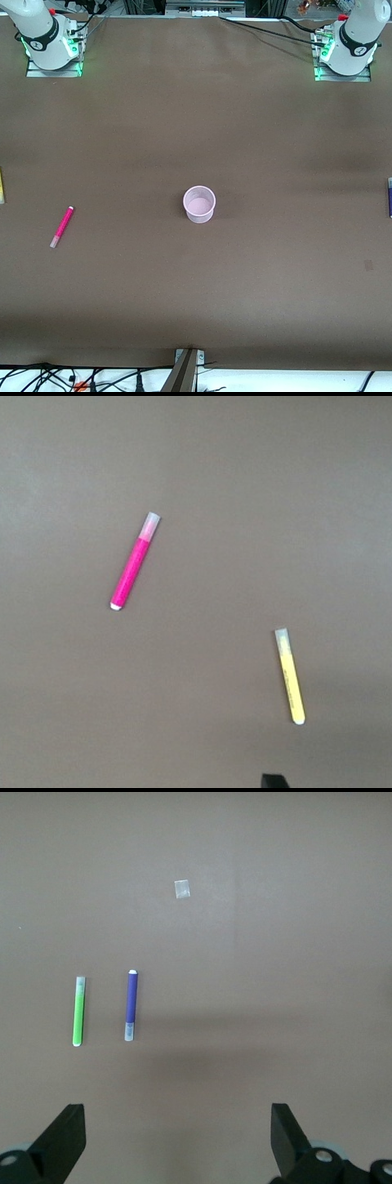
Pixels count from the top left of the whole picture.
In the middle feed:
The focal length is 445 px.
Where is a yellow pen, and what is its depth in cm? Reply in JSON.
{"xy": [290, 677], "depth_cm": 58.8}
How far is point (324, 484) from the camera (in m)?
0.561
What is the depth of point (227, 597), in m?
0.583
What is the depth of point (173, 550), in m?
0.576
